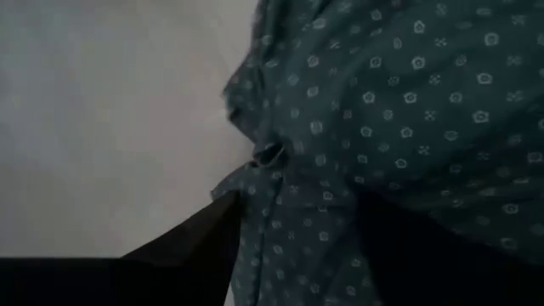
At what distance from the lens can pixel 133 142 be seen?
14.2 centimetres

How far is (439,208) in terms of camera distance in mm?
95

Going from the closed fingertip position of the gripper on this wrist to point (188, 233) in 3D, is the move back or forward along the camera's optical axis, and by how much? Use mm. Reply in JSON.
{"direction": "back", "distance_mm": 40}

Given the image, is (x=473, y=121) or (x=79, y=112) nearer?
(x=473, y=121)

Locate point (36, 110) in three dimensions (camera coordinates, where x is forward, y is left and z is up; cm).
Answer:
(15.5, 13.5, 2.5)

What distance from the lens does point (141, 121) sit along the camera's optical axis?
5.47 inches

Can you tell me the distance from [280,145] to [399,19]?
6.0 cm

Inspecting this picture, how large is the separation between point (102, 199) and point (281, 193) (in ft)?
0.37

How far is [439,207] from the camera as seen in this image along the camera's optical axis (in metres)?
0.10

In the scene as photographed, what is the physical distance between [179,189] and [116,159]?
1.59 inches

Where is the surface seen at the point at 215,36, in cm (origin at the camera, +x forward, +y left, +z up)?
(12.1, 2.6, 5.2)

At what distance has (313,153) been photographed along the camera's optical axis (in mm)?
100

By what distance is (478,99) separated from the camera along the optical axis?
0.284 feet

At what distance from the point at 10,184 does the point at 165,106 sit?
12.5 cm

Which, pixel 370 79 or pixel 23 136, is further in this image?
pixel 23 136

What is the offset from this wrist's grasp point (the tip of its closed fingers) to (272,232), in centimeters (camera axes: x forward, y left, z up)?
(0.1, 1.1, -1.3)

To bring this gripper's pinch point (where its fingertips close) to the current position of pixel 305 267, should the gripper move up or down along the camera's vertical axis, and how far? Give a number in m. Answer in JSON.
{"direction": "down", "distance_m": 0.026}

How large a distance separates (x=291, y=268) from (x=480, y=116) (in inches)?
3.35

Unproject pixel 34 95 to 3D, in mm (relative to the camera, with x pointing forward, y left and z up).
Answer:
(154, 135, 33)

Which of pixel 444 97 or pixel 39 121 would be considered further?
pixel 39 121

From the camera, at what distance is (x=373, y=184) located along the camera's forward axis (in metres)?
0.10

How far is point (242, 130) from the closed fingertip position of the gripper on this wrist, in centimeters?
4.0

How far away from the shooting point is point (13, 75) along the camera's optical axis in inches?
6.08

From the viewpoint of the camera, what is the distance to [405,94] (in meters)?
0.09

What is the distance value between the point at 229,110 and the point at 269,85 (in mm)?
24
